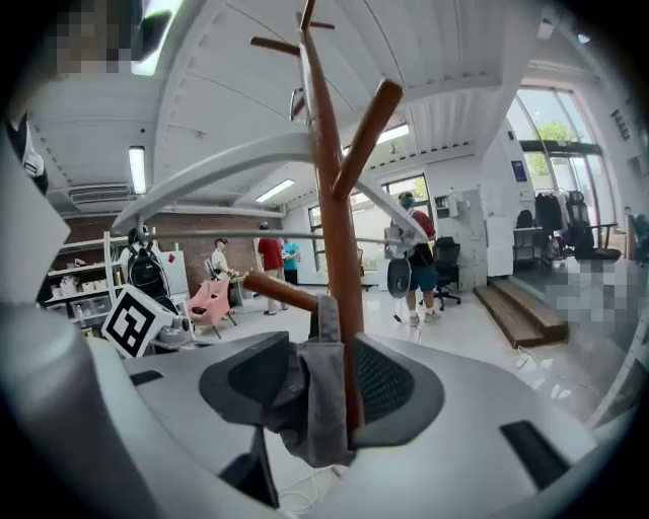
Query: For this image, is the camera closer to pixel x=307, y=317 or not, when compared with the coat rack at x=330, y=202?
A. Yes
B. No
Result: B
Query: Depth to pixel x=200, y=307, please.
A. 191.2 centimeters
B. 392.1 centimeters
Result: A
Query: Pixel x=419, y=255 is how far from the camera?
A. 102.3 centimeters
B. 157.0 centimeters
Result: B
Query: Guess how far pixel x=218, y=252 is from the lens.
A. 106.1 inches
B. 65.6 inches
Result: A
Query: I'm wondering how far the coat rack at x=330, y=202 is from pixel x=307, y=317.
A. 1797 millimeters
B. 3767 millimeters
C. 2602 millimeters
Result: C
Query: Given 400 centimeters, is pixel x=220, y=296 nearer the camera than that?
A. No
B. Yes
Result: B
